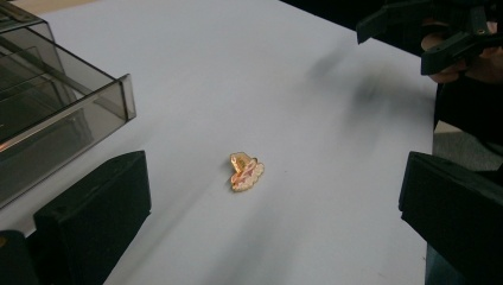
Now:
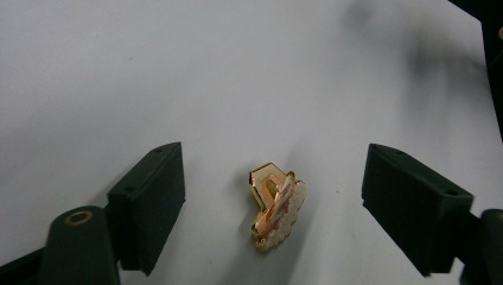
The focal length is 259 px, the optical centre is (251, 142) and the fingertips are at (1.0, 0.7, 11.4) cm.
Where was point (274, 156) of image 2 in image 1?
[245, 149]
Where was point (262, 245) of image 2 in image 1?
[234, 187]
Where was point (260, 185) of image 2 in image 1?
[235, 161]
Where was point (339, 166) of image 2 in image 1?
[289, 159]
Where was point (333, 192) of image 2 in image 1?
[283, 172]
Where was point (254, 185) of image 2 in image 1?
[232, 161]
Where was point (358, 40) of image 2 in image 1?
[318, 85]
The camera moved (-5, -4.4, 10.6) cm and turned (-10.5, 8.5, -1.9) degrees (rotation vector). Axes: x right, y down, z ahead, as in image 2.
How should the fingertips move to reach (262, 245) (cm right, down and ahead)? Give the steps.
Match in image 1: (234, 187)
Lens distortion: small
Corrected for the turn = (234, 187) rotated by (10.5, -8.5, 1.9) degrees = (194, 138)
Disparity in y = 138 - 245 = -107 px
Pixels from centre = 138 - 142 = -4 px
Depth = (focal length × move down - pixels from centre × move ahead) / disparity = (259 × (-4.4) - (-4) × 10.6) / (-107) = (-1139.6 - (-42.4)) / (-107) = -1097.2 / (-107) = 10.3 cm
Right of the camera = (x - centre x) × depth / focal length = (262 - 251) × 10.3 / 259 = 0.4 cm
Down from the camera = (y - centre y) × depth / focal length = (245 - 142) × 10.3 / 259 = 4.1 cm
From the fingertips = (right, down, depth) - fingertips = (0.4, 4.1, 10.3) - (1.0, 0.7, 11.4) = (-0.6, 3.4, -1.1) cm
Would the fingertips close on that exact spot? no
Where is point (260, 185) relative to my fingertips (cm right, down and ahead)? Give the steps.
Match in image 1: (235, 161)
Lens distortion: small
Corrected for the turn = (235, 161) rotated by (10.5, -8.5, 1.9) degrees = (196, 112)
Disparity in y = 112 - 185 = -73 px
Pixels from centre = 112 - 142 = -30 px
Depth = (focal length × move down - pixels from centre × move ahead) / disparity = (259 × (-4.4) - (-30) × 10.6) / (-73) = (-1139.6 - (-318)) / (-73) = -821.6 / (-73) = 11.3 cm
Right of the camera = (x - centre x) × depth / focal length = (260 - 251) × 11.3 / 259 = 0.4 cm
Down from the camera = (y - centre y) × depth / focal length = (185 - 142) × 11.3 / 259 = 1.9 cm
From the fingertips = (right, down, depth) - fingertips = (0.4, 1.9, 11.3) - (1.0, 0.7, 11.4) = (-0.6, 1.2, -0.1) cm
Would the fingertips close on that exact spot? maybe
